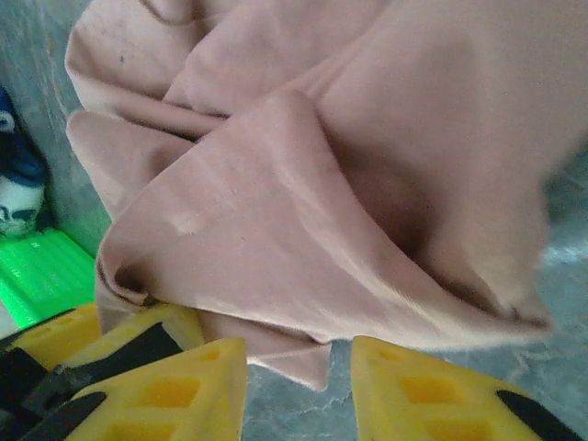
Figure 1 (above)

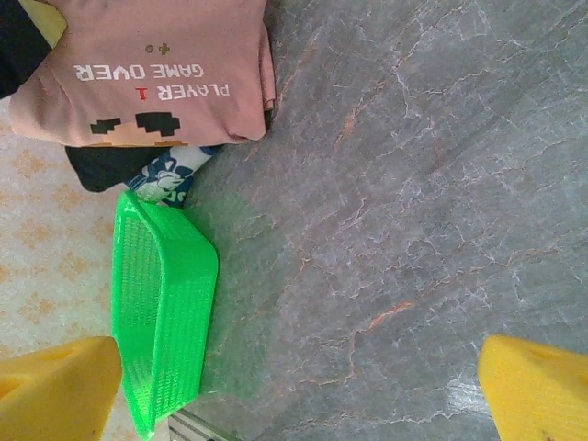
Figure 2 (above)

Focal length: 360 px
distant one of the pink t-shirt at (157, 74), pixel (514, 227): pink t-shirt at (157, 74)
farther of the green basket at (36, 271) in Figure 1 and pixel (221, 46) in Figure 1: green basket at (36, 271) in Figure 1
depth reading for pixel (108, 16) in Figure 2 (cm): 32
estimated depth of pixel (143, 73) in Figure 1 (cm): 20
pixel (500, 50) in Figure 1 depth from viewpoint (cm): 10
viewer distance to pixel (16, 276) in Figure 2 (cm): 66
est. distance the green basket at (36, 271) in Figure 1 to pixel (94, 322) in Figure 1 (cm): 34
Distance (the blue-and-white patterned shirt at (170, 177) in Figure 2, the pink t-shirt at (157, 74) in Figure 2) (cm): 22
